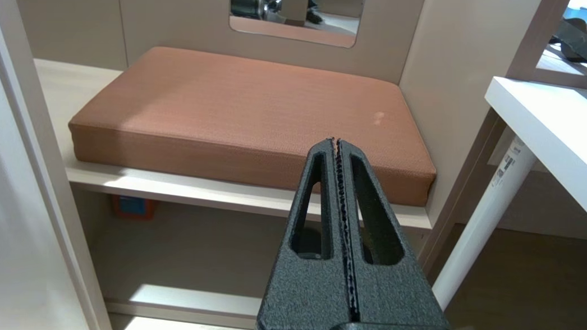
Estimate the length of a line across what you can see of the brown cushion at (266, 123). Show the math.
Actual size: about 66.8 cm
Edge pixels: (91, 99), (424, 146)
Size in pixels = sqrt((424 - 91)^2 + (146 - 99)^2) = 336 px
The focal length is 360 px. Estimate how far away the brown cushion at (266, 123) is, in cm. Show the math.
Distance from the camera = focal length * actual size / size in pixels = 360 * 66.8 / 336 = 71.6 cm
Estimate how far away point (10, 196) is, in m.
0.549
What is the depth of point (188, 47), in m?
0.994
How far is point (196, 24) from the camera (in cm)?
95.7
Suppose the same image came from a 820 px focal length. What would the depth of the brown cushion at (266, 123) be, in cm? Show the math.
Distance from the camera = focal length * actual size / size in pixels = 820 * 66.8 / 336 = 163.0 cm
